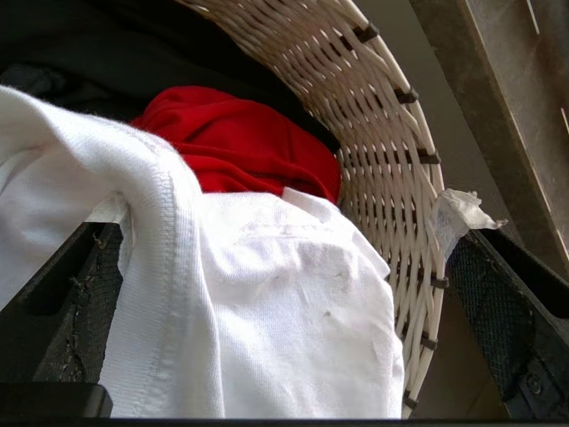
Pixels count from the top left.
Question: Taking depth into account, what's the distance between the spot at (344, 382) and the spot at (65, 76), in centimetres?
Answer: 16.1 centimetres

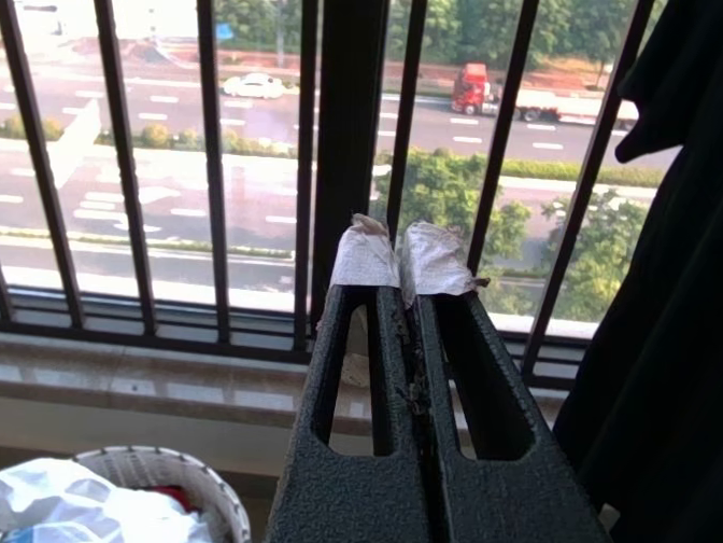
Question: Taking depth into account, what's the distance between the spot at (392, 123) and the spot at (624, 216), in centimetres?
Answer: 36.7 centimetres

